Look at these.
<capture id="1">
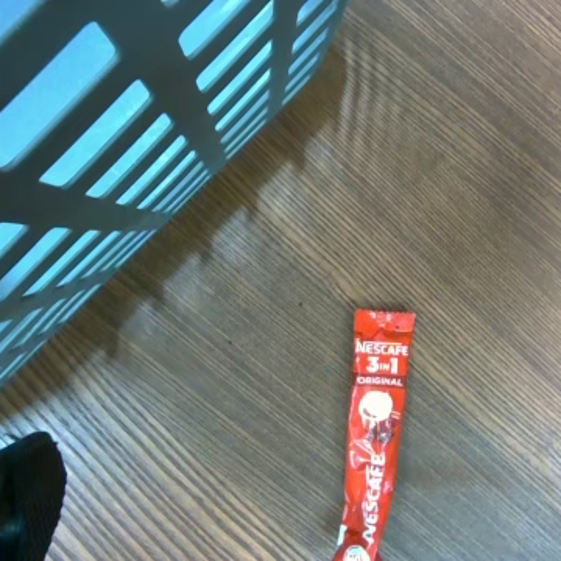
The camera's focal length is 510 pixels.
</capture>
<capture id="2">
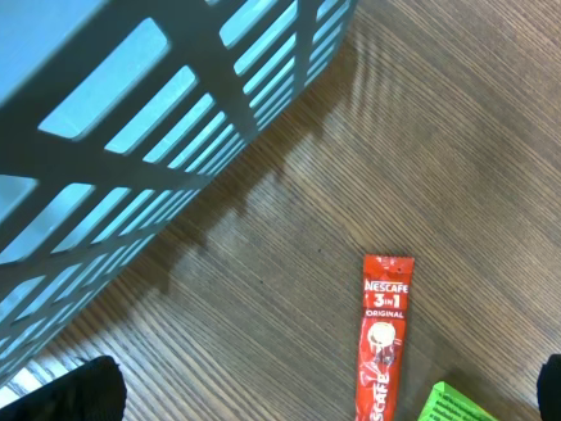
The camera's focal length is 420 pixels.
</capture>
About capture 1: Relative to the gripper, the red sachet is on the right.
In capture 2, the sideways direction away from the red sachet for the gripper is left.
